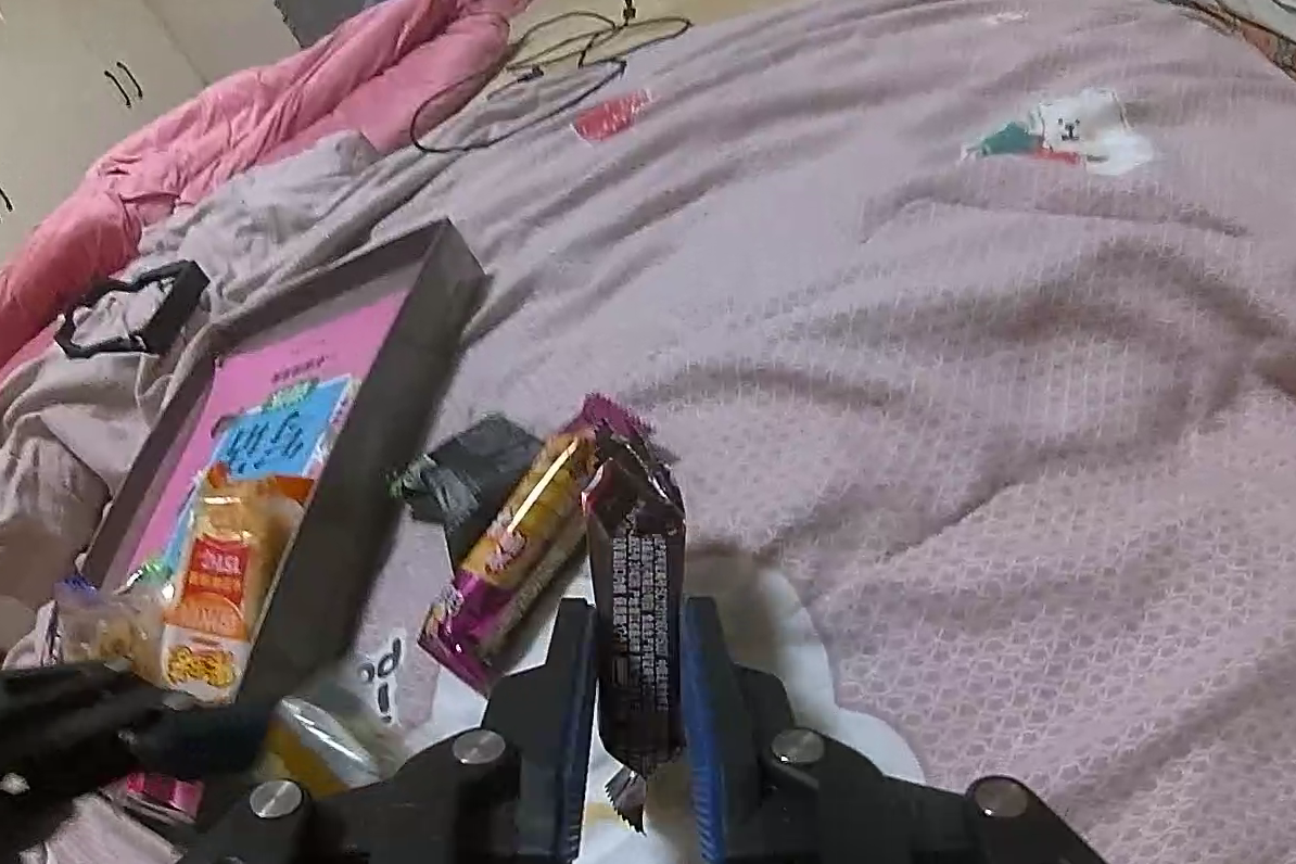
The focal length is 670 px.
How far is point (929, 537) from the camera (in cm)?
14.5
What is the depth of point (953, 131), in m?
0.248
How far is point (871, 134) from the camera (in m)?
0.270
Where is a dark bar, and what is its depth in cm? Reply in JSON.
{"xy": [640, 611], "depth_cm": 12.5}
